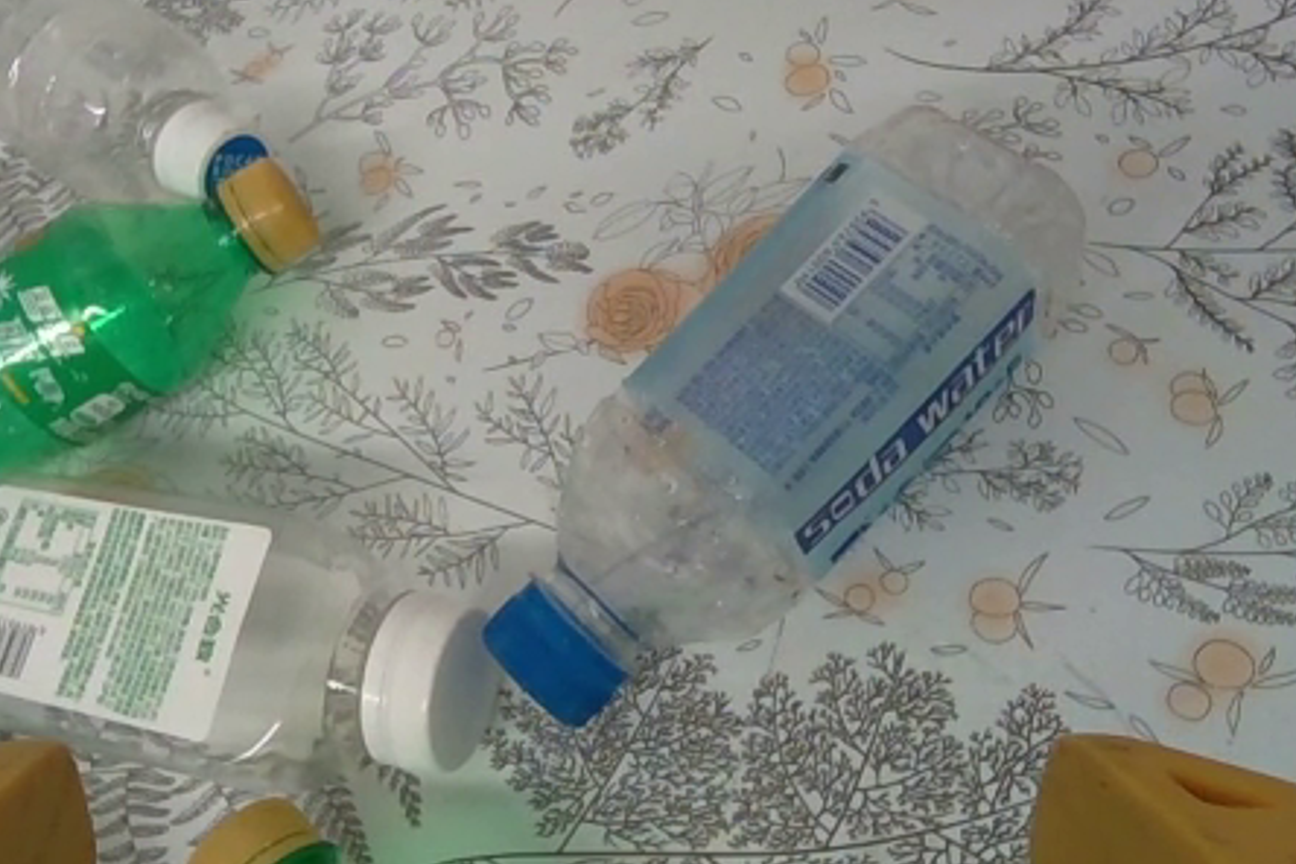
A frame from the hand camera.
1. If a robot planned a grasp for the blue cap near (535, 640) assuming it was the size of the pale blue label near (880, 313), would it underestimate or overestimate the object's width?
overestimate
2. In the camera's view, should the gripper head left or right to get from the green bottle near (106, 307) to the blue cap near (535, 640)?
right
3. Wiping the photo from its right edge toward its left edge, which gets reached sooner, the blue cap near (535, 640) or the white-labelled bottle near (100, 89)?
the blue cap
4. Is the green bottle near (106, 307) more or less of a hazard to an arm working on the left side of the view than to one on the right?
more
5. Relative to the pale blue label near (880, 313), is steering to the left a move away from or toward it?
away from
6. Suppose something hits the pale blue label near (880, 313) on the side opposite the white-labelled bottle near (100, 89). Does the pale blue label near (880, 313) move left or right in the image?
left
